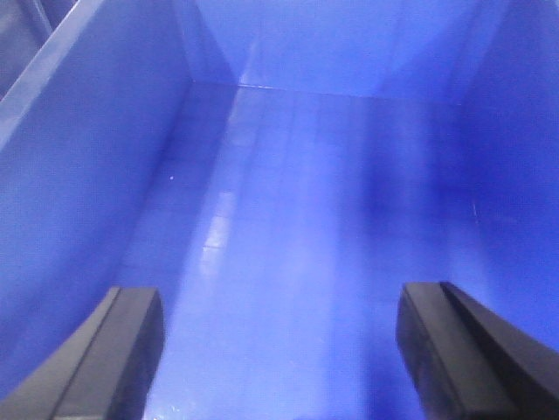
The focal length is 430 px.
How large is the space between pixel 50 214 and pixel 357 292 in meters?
0.234

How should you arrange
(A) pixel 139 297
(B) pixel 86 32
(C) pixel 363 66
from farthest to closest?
(C) pixel 363 66
(B) pixel 86 32
(A) pixel 139 297

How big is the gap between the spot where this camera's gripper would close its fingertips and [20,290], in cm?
20.0

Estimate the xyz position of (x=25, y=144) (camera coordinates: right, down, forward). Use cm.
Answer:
(-14.2, -2.8, 24.5)

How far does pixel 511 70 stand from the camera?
37.2 cm

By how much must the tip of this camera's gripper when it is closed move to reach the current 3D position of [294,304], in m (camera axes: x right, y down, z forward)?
(0.013, 0.058, 0.229)

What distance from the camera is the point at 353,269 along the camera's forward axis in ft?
1.216

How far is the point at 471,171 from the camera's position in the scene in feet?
1.414

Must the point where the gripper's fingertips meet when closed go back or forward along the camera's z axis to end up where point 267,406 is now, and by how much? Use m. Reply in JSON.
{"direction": "forward", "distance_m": 0.184}

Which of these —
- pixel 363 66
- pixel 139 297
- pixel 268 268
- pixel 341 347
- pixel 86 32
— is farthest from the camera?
pixel 363 66

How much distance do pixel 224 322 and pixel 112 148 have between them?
0.530ft

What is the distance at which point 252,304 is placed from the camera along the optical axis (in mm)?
349

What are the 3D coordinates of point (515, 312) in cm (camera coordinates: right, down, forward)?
(17.2, 8.5, 31.6)

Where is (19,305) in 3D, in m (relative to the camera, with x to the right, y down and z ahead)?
(-0.149, 0.064, 0.251)

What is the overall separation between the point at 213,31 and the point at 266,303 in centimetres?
28.6

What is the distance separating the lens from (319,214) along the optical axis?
1.330ft

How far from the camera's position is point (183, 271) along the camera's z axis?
366mm

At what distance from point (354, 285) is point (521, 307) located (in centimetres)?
12.1

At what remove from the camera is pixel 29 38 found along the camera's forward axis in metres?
0.436

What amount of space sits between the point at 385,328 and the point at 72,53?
0.297m

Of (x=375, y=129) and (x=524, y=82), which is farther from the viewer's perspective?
(x=375, y=129)

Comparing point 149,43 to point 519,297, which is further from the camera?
point 149,43

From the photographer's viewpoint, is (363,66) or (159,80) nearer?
(159,80)

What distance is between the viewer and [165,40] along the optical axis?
0.420 m

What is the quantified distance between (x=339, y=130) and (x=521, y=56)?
0.180 metres

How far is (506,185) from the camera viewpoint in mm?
356

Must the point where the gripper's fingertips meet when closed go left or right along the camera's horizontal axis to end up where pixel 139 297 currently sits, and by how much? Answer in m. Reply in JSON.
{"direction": "left", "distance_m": 0.033}
